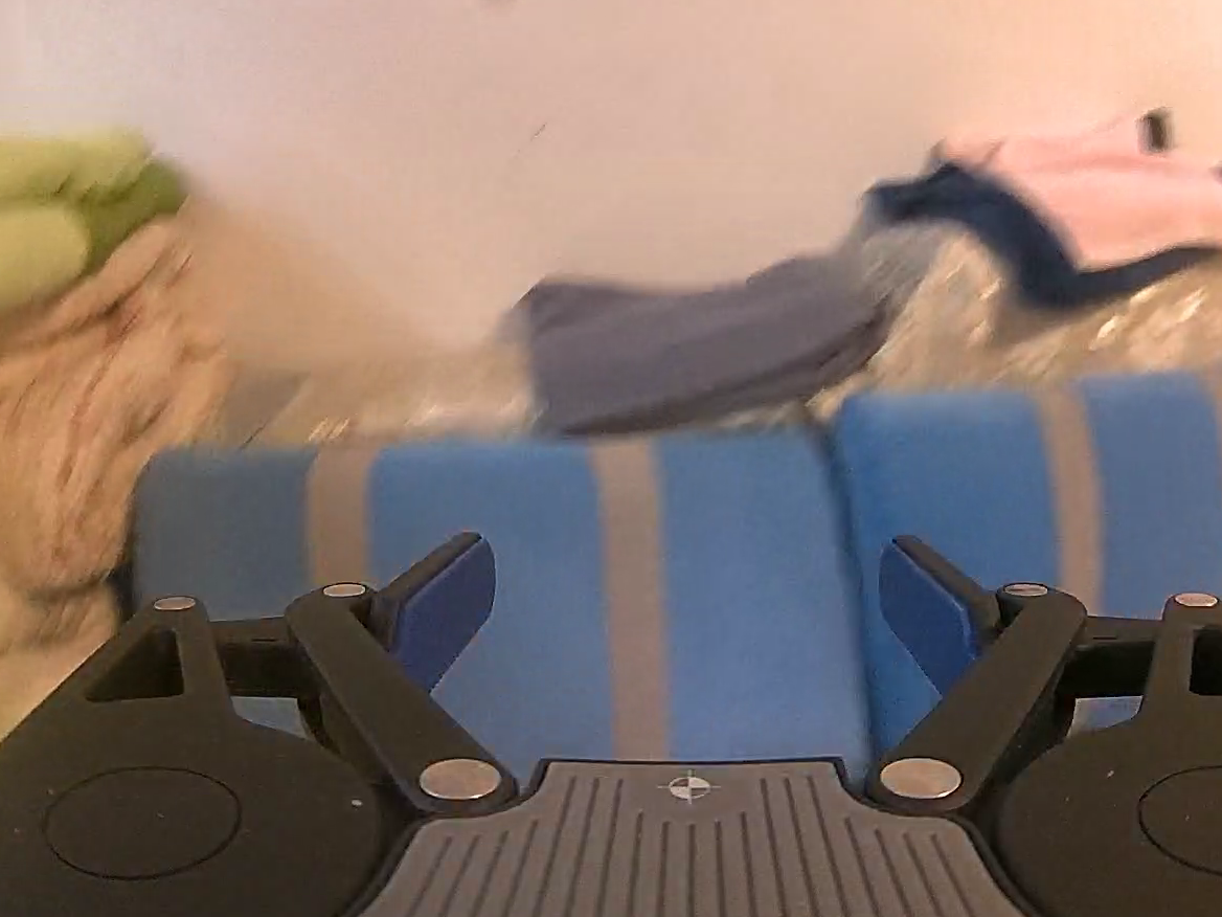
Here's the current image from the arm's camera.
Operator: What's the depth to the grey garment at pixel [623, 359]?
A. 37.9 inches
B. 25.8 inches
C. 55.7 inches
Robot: B
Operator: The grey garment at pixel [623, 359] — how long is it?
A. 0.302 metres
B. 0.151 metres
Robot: A
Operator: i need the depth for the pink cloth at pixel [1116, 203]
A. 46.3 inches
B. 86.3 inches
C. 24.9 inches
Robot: C
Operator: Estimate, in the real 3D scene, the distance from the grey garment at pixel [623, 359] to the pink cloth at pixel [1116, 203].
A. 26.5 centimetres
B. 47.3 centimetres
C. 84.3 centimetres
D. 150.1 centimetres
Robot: B
